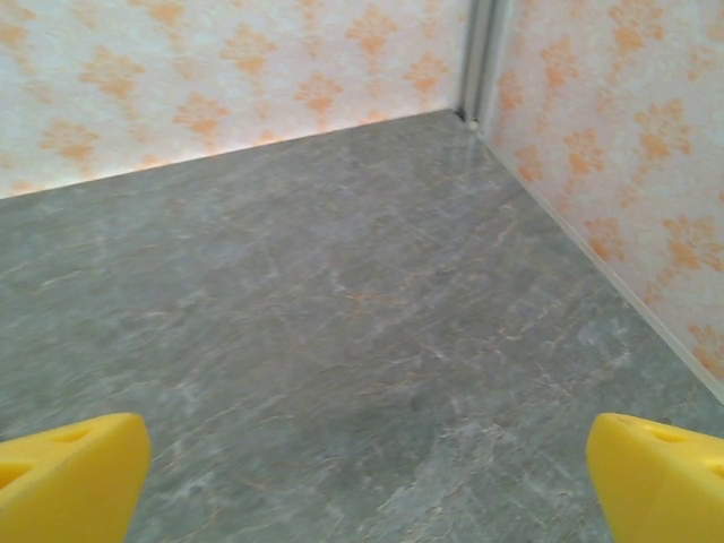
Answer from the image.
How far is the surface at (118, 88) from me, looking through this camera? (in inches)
18.4
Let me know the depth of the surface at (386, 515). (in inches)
10.3
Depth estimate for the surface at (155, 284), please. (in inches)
15.3
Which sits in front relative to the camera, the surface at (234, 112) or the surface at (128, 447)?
surface at (128, 447)
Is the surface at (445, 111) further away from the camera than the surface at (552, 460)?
yes
